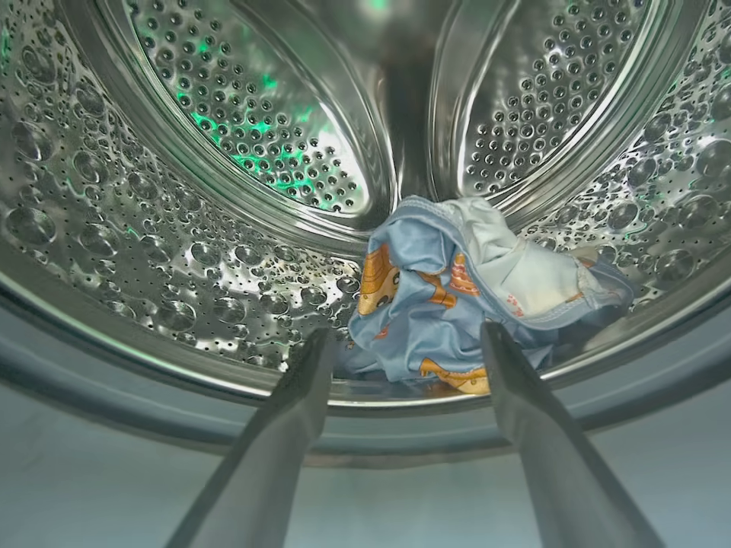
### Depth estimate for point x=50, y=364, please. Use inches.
Looks like 6.3 inches.

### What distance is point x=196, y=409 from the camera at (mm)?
Somewhere near 171 millimeters.

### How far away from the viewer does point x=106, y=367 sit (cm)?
16.8 centimeters from the camera.

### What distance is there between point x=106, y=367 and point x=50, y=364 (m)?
About 0.020 meters.

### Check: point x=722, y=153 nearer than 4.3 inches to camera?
no

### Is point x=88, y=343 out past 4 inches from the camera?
yes

